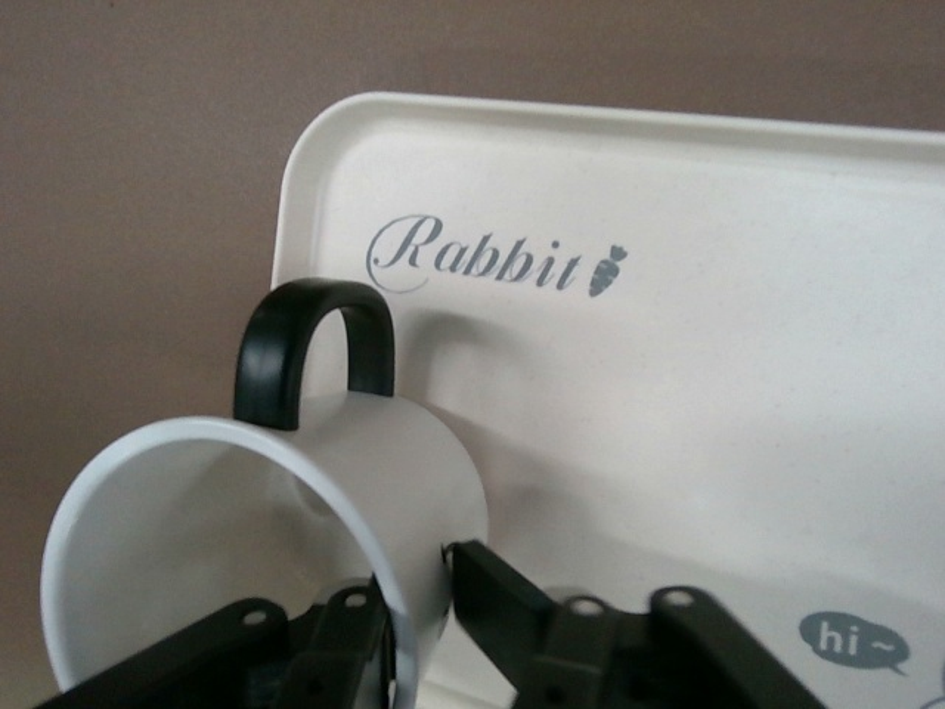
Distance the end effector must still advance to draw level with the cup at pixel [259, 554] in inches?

0.8 in

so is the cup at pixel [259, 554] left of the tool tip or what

yep

